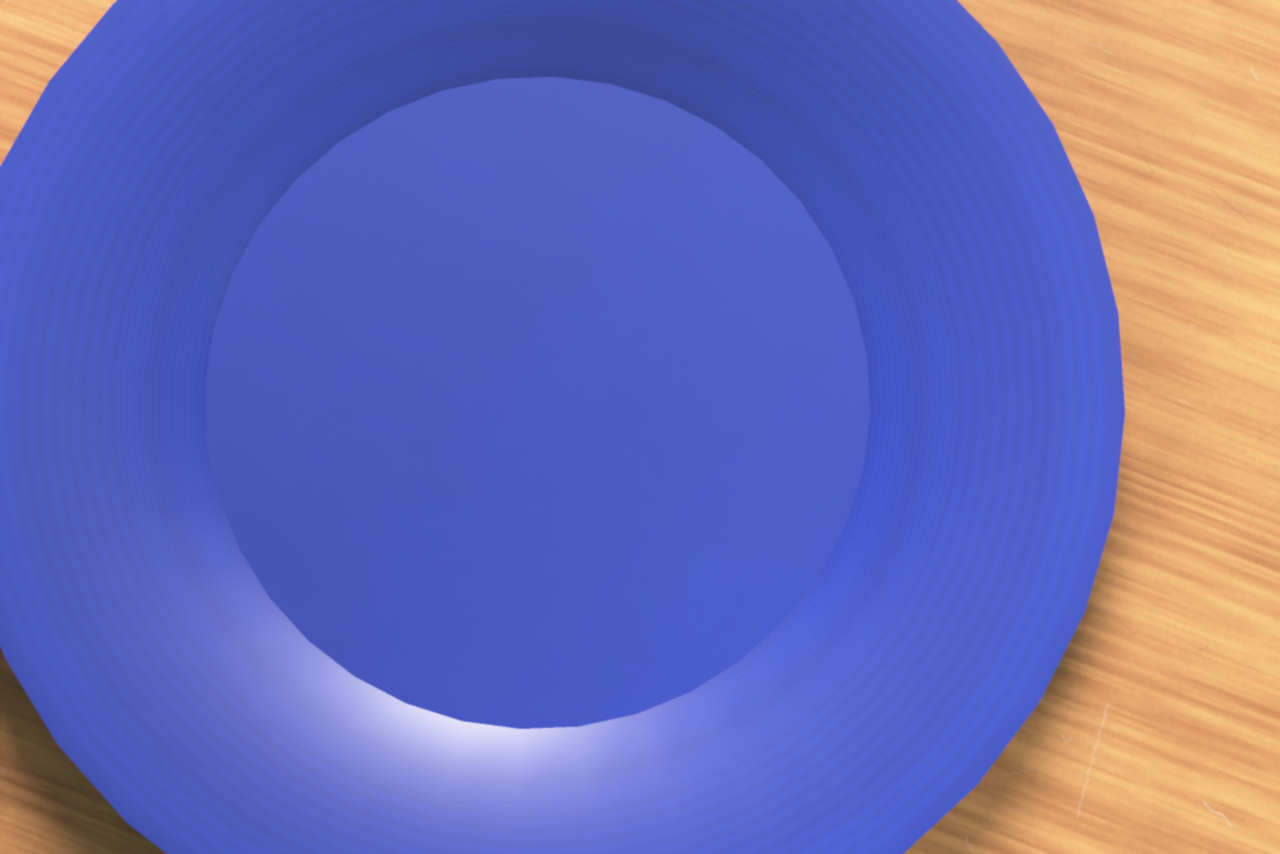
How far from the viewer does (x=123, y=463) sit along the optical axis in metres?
0.69

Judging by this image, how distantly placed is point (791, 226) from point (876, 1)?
4.6 cm

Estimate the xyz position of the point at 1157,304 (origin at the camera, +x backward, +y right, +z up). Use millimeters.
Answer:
(-710, 100, 24)

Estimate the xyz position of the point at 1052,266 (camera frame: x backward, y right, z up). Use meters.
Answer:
(-0.698, 0.078, 0.030)

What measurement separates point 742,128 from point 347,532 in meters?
0.11

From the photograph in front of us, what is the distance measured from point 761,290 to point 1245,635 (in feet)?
0.37

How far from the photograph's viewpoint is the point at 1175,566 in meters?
0.70

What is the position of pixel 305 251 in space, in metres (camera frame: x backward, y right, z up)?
(-0.708, -0.064, 0.034)

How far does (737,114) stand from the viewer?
711mm

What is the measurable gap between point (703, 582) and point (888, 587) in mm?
35

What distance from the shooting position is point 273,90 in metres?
0.71

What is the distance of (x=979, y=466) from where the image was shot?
2.274 feet

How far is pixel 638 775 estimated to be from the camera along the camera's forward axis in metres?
0.69

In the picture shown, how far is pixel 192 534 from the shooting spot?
2.280ft

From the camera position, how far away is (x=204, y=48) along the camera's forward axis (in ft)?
2.32

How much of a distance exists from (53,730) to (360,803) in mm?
58

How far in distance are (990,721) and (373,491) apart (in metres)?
0.12

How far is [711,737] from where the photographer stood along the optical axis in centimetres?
68.7
